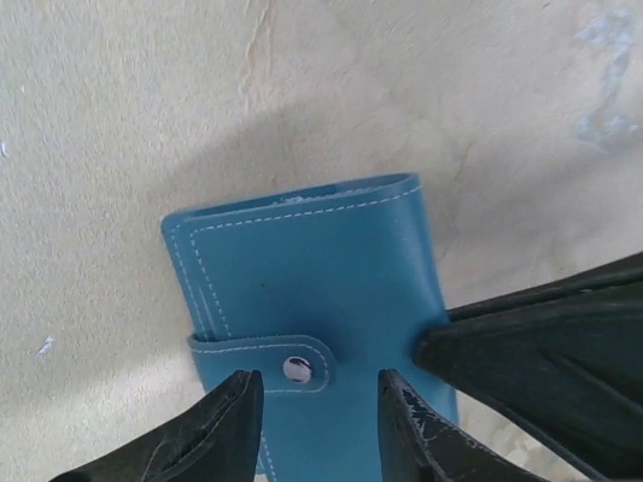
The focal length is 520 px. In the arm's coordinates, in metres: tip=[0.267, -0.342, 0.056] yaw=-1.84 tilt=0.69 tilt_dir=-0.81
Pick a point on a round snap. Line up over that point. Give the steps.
Round snap: at (297, 368)
Spot straight below the gripper: (305, 366)
Offset right in the image ≈ -0.002 m
Offset up in the image ≈ -0.001 m
Image right, in the arm's axes = (cos(yaw), sin(yaw)) = (cos(-1.84), sin(-1.84)) = (-0.266, -0.964)
Image up, in the arm's axes = (-sin(yaw), cos(yaw)) = (0.964, -0.266)
Move = offset right × image right + offset up × image up = -0.002 × (-0.266, -0.964) + (-0.001) × (0.964, -0.266) = (0.000, 0.002) m
Target = tip + move = (0.267, -0.342) + (0.000, 0.002) = (0.267, -0.340) m
Distance to move = √(0.000² + 0.002²) = 0.002 m
Lined up before the move (within 0.02 m)? 0.002 < 0.02, so yes
